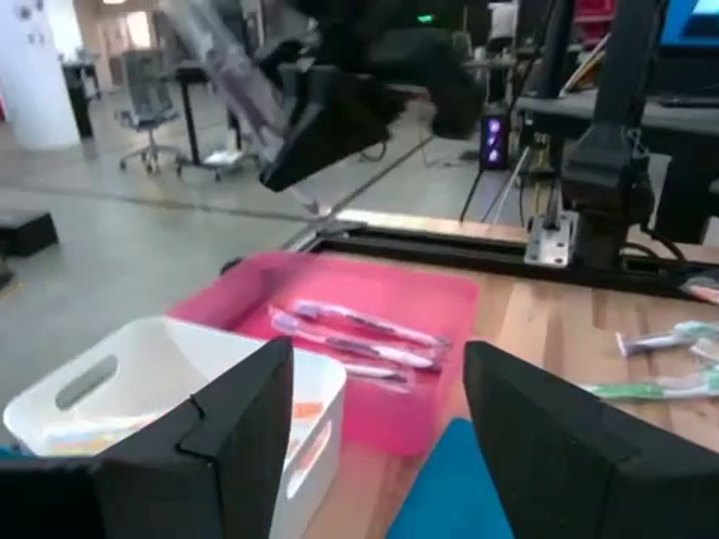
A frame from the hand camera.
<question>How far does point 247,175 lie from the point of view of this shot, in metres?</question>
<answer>approximately 4.38 m</answer>
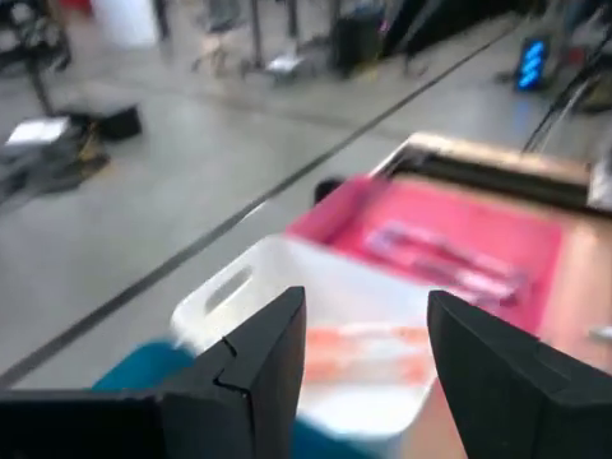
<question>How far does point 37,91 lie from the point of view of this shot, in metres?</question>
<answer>approximately 2.97 m</answer>
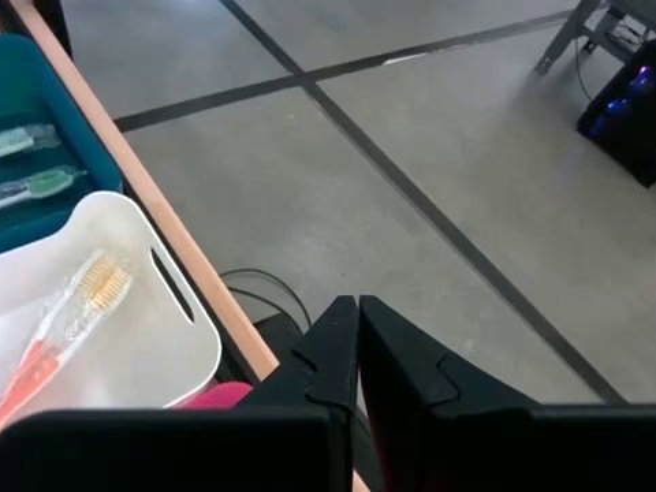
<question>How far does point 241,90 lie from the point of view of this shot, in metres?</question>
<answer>approximately 1.83 m</answer>
